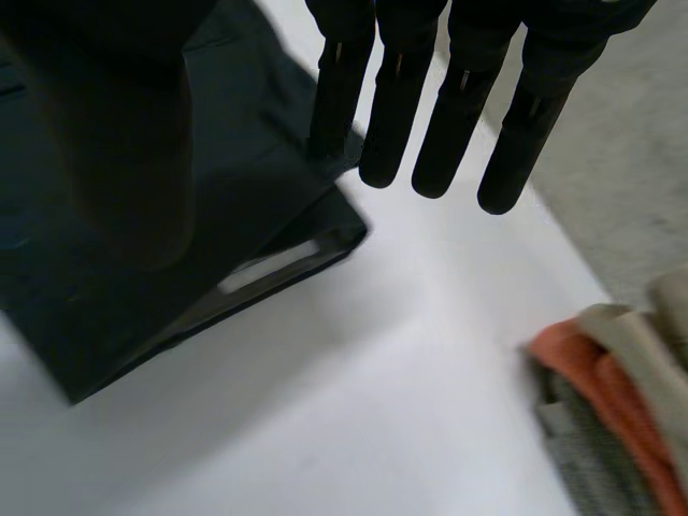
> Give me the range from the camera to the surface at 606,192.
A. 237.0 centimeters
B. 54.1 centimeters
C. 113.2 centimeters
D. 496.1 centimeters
B
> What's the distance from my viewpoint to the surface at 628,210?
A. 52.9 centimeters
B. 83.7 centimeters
A
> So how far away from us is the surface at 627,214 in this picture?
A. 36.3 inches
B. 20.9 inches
B
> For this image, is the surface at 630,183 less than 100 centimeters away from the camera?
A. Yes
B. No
A
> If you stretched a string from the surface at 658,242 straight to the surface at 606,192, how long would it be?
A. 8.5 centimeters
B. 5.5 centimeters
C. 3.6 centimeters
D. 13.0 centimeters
A
